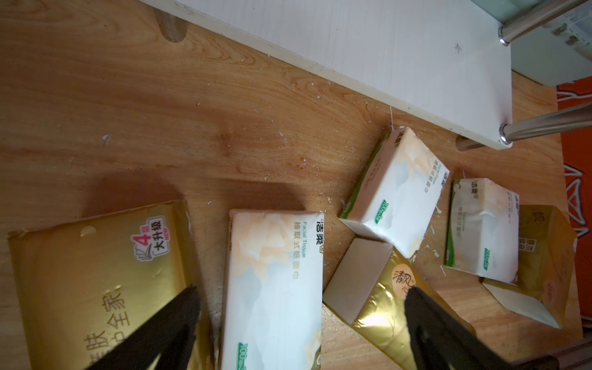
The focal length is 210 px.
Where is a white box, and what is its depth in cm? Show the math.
Location: (272, 288)
Edges: (224, 289), (322, 292)
Apparent size = sqrt((322 - 224)**2 + (292 - 289)**2) = 98 px
True size ~ 8.8 cm
Depth = focal length * true size / apparent size = 210 * 8.8 / 98 = 18.9 cm
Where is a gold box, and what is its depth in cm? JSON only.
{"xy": [96, 272], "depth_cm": 12.3}
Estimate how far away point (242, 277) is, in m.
0.17
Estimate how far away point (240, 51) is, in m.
0.24
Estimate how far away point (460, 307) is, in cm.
33.1
